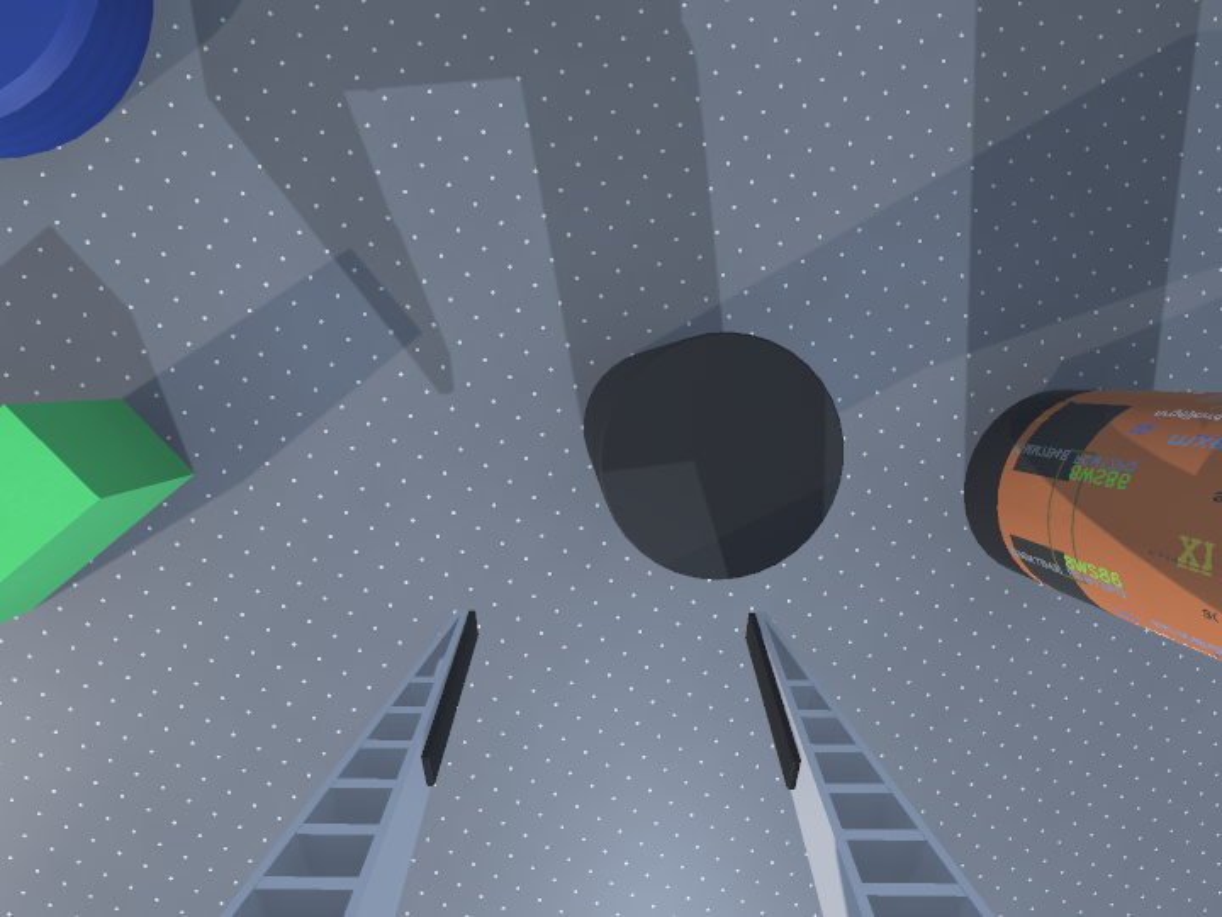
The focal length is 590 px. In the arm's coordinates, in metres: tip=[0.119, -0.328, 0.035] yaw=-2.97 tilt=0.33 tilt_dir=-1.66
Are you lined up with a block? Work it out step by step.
Block: pixel (72, 489)
Where the gripper would land: (598, 560)
Gap right in the image ≈ -0.122 m
Gap up in the image ≈ 0.029 m
Image right, in the arm's axes = (cos(yaw), sin(yaw)) = (cos(-2.97), sin(-2.97)) = (-0.985, -0.171)
Image up, in the arm's axes = (-sin(yaw), cos(yaw)) = (0.171, -0.985)
Move = gap right * image right + gap up * image up = -0.122 * (-0.985, -0.171) + 0.029 * (0.171, -0.985) = (0.125, -0.008) m
Target = tip + move = (0.119, -0.328) + (0.125, -0.008) = (0.244, -0.336) m
Length of the move = sqrt(0.125^2 + (-0.008)^2) = 0.125 m
Lined up (within 0.02 m)? 0.125 >= 0.02, so no
